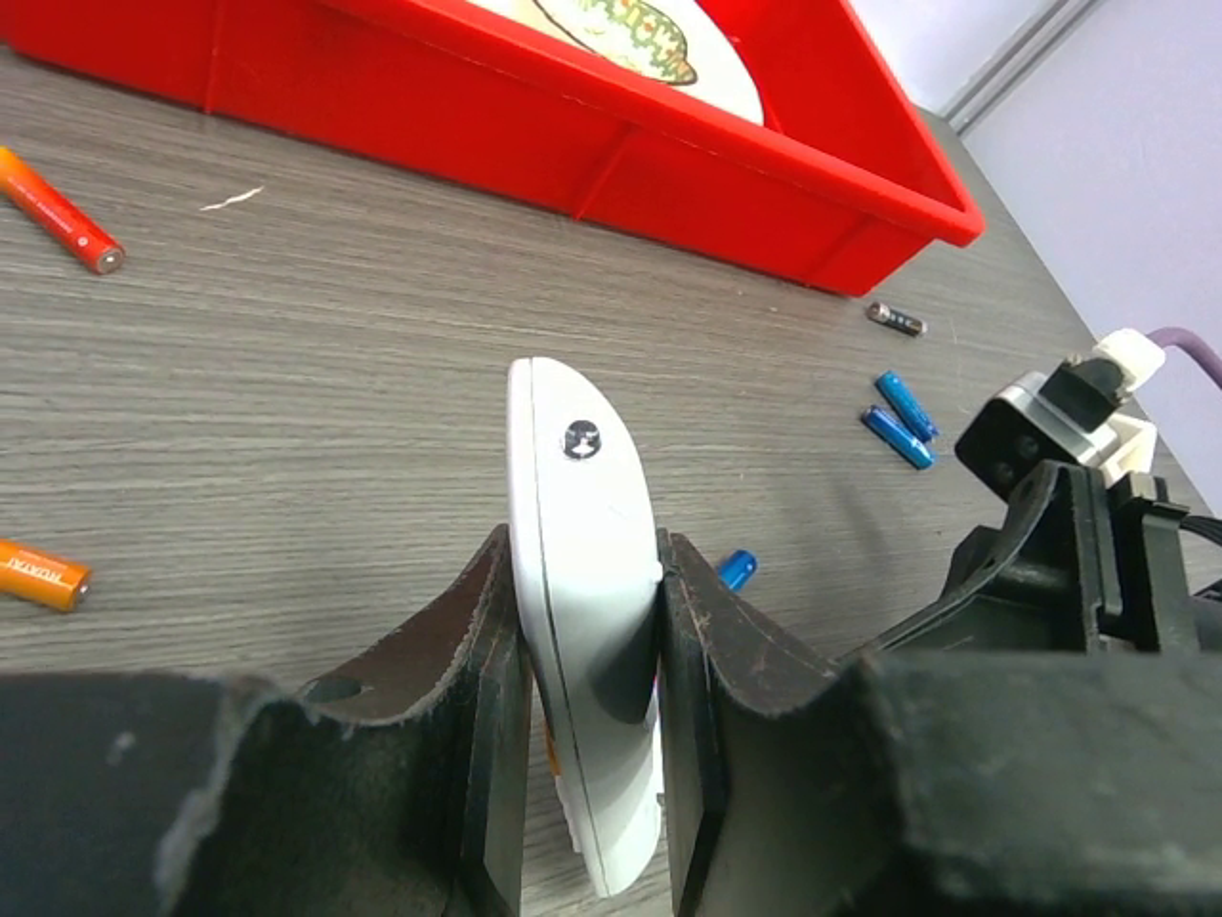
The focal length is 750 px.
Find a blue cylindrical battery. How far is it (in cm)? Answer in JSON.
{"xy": [888, 383], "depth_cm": 39.7}
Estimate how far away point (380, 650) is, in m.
0.091
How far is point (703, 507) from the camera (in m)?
0.287
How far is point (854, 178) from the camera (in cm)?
33.1
